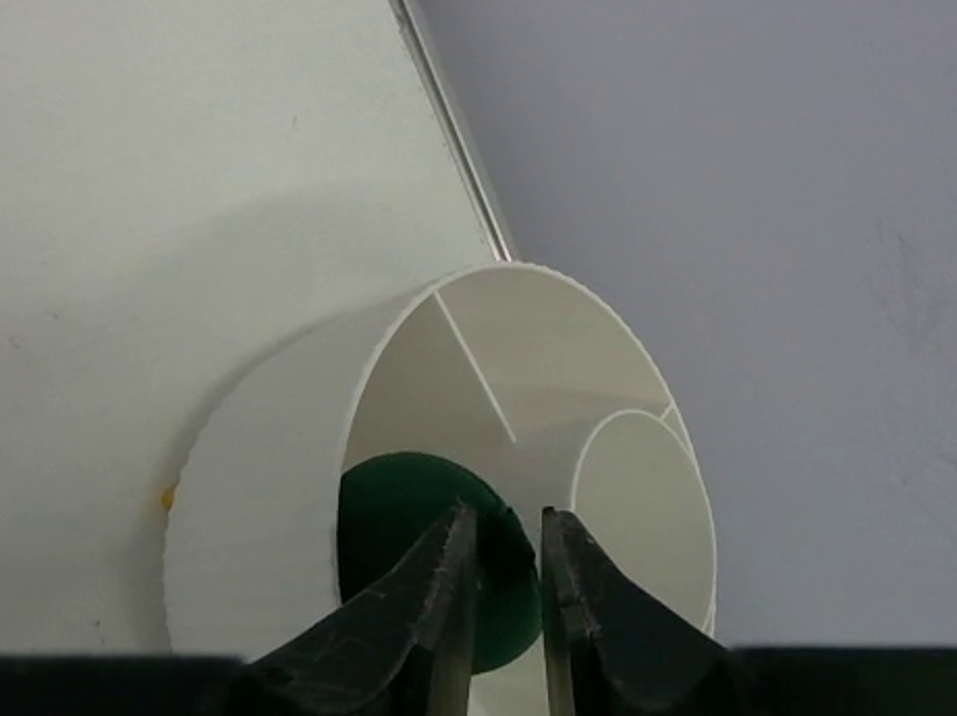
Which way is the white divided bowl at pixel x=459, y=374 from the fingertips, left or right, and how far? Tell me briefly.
Close to 12 millimeters to the left.
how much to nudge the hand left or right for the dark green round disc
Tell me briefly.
Maybe 22 millimeters to the left.
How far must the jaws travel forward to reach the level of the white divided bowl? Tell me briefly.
56 millimeters in the pointing direction.
